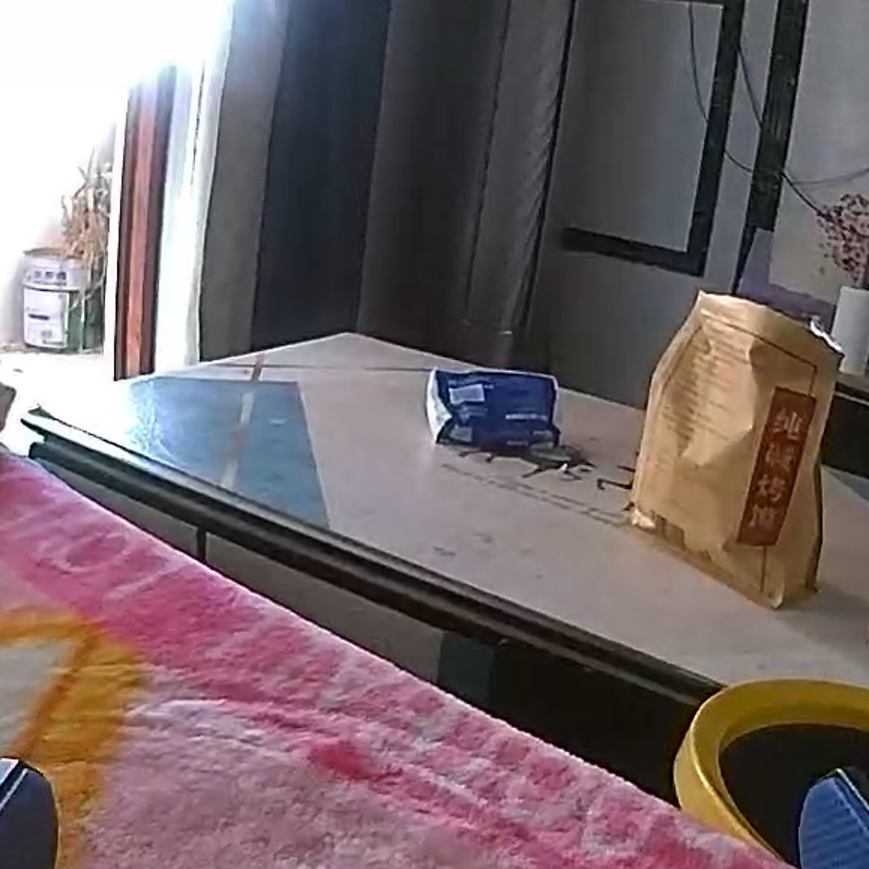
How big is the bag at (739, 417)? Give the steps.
Real size ≈ 26.0 cm
Edge pixels: (717, 581), (756, 301)
Apparent size = √((756 − 717)² + (581 − 301)²) = 283 px
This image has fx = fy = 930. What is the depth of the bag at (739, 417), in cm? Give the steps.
Distance from the camera = focal length × real size / apparent size = 930 × 26.0 / 283 = 85.4 cm
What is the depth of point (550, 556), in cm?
84.9
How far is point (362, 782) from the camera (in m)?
0.317
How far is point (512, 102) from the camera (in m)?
2.117
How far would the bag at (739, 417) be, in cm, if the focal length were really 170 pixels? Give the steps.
Distance from the camera = focal length × real size / apparent size = 170 × 26.0 / 283 = 15.6 cm
